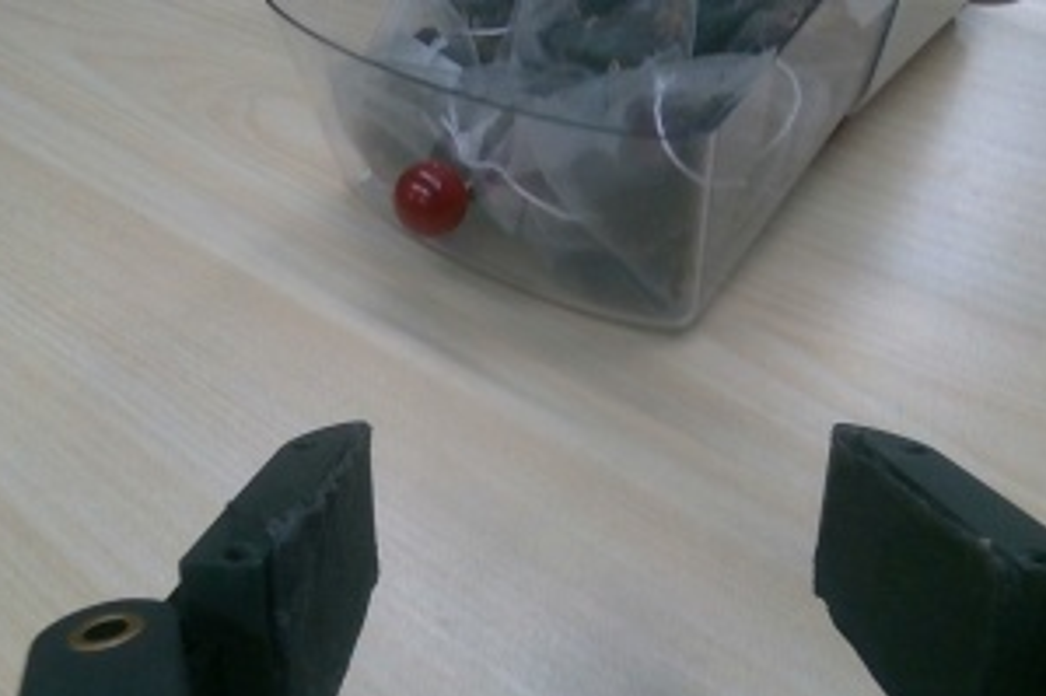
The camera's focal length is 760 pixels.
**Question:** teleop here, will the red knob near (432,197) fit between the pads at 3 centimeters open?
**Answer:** yes

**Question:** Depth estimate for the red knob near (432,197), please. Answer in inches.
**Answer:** 6.8 inches

